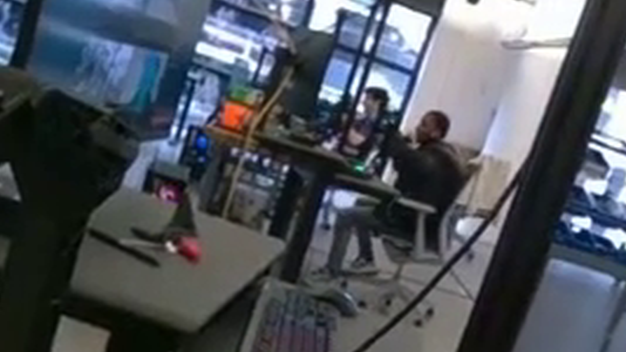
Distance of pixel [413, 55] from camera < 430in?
Yep.

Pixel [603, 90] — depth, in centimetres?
59cm, roughly.

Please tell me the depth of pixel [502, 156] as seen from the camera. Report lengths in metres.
The camera is 5.03m from pixel [502, 156].

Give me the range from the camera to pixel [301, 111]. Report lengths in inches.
It's 142in away.

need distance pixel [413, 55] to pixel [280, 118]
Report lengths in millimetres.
About 1852mm.

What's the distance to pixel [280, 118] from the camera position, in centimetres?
About 359cm from the camera.

